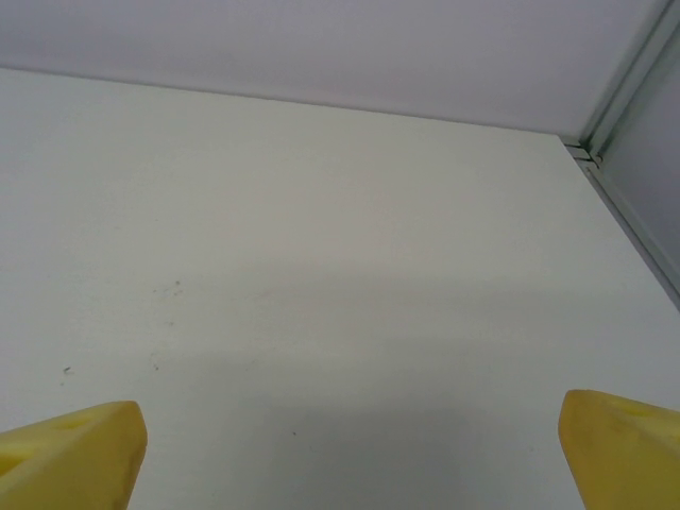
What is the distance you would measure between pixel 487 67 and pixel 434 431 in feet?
1.205

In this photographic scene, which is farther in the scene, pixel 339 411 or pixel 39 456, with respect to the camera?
pixel 339 411

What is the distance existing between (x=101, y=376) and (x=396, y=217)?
21.7cm

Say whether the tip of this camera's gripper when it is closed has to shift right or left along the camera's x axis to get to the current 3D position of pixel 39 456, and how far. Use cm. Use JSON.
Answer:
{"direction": "left", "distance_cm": 5.1}

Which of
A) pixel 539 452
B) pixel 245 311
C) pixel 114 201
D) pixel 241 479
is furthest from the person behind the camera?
pixel 114 201

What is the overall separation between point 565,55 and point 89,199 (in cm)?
44.2

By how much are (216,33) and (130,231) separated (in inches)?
9.91

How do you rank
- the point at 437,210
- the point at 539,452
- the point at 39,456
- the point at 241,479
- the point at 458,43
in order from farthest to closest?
the point at 458,43
the point at 437,210
the point at 539,452
the point at 241,479
the point at 39,456

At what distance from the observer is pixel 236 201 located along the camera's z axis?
30.8cm

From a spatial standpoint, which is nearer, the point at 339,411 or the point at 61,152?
the point at 339,411

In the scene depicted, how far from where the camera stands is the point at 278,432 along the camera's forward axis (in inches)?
7.72

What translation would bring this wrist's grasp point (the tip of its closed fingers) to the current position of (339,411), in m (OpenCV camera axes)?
(-0.002, 0.043, 0.114)

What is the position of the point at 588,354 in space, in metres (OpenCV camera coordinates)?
(0.150, 0.061, 0.251)

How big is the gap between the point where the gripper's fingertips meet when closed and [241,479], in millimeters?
116

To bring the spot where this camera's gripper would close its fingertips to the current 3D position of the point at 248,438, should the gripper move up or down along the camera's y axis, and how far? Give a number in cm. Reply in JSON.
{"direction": "down", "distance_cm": 5.0}

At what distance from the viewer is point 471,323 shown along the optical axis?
25.7 centimetres

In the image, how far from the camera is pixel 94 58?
1.434ft

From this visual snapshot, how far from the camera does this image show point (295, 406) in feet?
0.676

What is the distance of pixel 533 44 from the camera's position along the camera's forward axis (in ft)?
1.309

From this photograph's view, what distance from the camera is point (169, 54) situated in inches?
17.01

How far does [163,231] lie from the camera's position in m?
0.278

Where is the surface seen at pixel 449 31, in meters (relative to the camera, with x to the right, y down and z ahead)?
(0.104, -0.216, 0.397)

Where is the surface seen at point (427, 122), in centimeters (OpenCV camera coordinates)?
(8.9, -13.8, 43.3)

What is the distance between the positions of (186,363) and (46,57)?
415 millimetres

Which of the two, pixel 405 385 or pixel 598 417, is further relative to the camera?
pixel 405 385

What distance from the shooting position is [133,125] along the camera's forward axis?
36.0cm

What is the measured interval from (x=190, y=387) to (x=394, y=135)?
0.980ft
